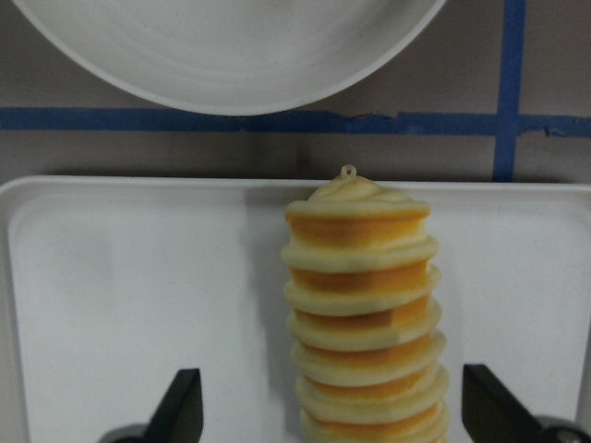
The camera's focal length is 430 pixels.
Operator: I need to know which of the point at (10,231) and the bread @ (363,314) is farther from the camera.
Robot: The point at (10,231), it's more distant.
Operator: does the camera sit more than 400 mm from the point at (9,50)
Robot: Nope
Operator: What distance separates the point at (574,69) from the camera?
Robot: 193 mm.
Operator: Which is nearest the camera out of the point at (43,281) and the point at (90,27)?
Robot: It's the point at (90,27).
